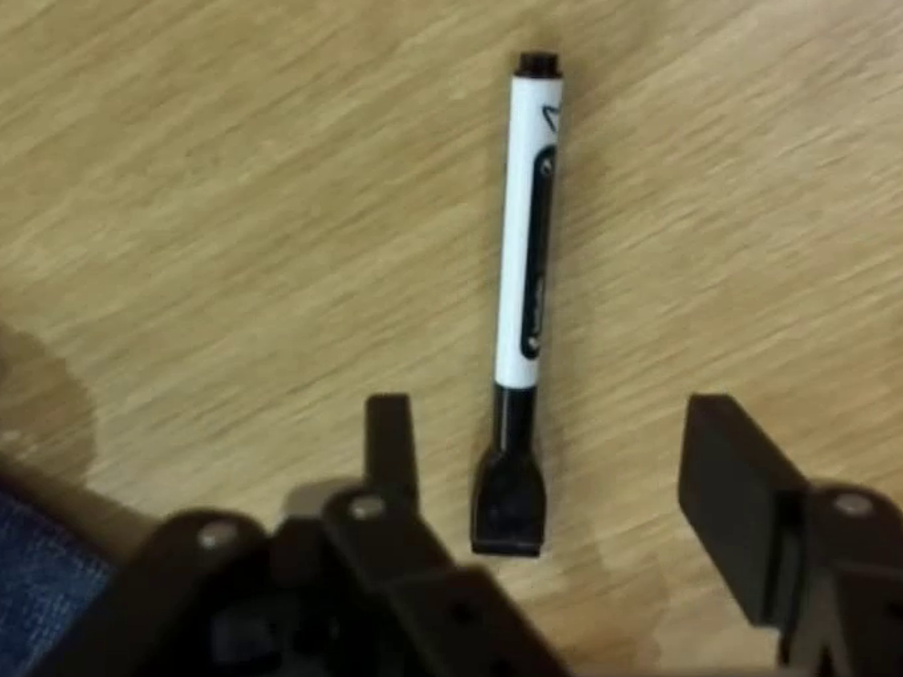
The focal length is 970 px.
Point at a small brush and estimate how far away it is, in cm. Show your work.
Pixel: (518, 311)
Opposite edges: (506, 555), (531, 52)
Size in the image = √((531 − 506)² + (555 − 52)²) = 504 px
Actual size ≈ 11.9 cm
Depth = focal length × actual size ÷ size in the image = 970 × 11.9 ÷ 504 = 22.9 cm
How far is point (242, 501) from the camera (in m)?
0.251
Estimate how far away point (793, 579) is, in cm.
12.8
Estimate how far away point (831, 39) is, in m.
0.207
